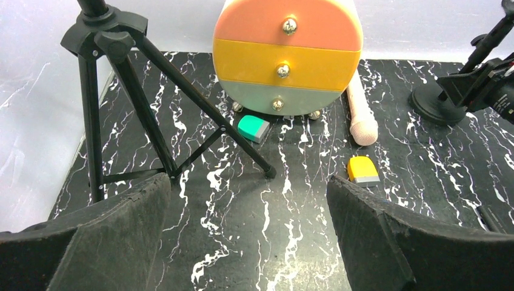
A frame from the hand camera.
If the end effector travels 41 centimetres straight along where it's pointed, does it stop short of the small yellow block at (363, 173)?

no

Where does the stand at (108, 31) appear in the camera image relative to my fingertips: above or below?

The stand at (108, 31) appears above the fingertips in the camera image.

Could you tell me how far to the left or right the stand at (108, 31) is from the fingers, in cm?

11.5 centimetres left, approximately.

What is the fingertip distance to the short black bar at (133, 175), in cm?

Around 26.6 centimetres, I'd say.

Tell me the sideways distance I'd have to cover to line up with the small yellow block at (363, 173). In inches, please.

Probably 7.5 inches right.

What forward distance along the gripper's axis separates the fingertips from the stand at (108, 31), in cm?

12.6 centimetres along the approach axis.

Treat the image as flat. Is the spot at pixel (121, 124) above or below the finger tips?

In the image, the spot at pixel (121, 124) is above the finger tips.

